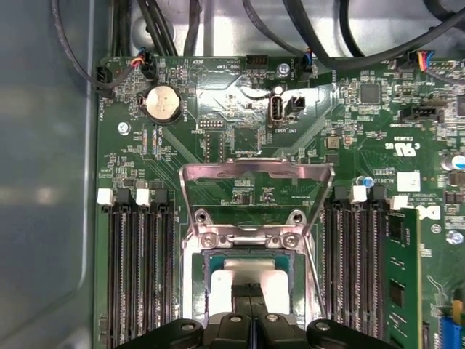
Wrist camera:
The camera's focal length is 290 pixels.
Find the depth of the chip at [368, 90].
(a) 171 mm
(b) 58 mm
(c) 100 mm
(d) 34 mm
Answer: (a)
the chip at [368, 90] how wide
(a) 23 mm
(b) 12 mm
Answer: (b)
